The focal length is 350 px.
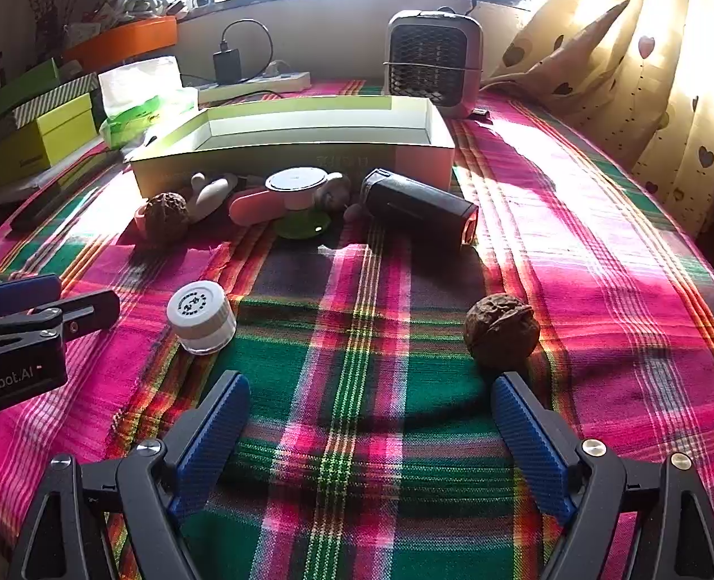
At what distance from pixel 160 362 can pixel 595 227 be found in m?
0.274

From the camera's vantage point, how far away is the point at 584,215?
0.696ft

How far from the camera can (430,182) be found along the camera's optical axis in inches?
8.42

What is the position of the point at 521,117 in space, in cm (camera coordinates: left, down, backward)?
(-23.6, -24.9, -41.6)

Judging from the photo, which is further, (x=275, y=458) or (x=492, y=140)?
(x=492, y=140)

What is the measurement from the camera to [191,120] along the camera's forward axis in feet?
0.958

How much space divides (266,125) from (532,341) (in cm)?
33.3

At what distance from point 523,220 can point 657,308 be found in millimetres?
105

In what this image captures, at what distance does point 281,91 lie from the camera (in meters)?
0.514

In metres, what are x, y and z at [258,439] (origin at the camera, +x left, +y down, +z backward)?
(0.033, 0.050, -0.106)

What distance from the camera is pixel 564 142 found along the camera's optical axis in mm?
344

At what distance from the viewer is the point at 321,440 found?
0.107 m

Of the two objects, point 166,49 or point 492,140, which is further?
point 166,49

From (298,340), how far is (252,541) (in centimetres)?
8.1

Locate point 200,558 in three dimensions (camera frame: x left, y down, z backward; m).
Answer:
(0.049, 0.082, -0.074)

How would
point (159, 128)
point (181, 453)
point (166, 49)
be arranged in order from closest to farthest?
point (181, 453) → point (159, 128) → point (166, 49)

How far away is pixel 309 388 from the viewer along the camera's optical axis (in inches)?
4.83

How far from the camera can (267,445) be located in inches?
4.10

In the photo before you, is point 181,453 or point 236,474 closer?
point 181,453

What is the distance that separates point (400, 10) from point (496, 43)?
21.0cm

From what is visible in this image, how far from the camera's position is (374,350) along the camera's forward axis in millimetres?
135

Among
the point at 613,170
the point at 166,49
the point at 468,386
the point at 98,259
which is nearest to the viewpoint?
the point at 468,386

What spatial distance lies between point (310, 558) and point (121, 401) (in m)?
0.096
